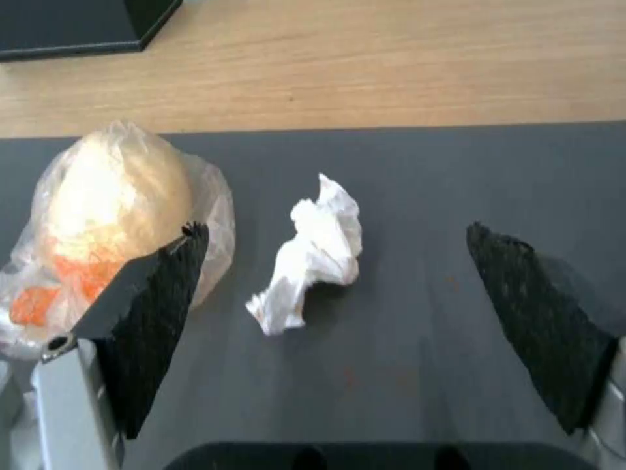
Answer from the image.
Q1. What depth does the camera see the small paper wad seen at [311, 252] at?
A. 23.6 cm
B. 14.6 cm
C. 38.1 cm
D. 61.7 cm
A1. B. 14.6 cm

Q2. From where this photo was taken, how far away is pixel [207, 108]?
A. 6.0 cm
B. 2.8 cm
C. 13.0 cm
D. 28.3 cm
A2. D. 28.3 cm

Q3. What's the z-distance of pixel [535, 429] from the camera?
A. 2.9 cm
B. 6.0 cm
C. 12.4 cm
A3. C. 12.4 cm

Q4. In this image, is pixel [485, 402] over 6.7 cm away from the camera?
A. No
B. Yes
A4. B. Yes

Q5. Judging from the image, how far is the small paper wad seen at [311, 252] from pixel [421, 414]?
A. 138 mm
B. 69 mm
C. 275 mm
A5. B. 69 mm

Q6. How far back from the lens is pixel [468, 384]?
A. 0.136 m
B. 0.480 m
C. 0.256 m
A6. A. 0.136 m

